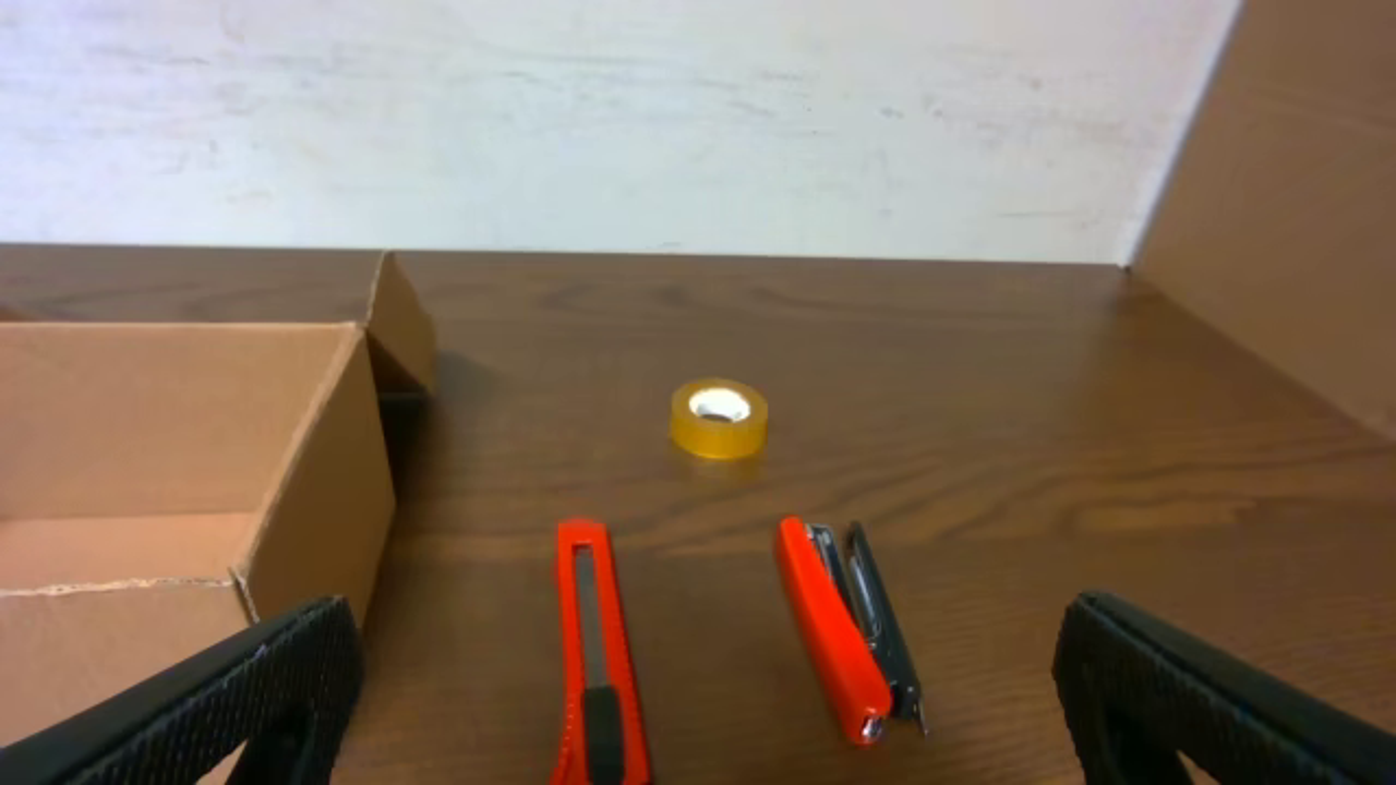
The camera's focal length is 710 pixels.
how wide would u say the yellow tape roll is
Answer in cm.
roughly 5.3 cm
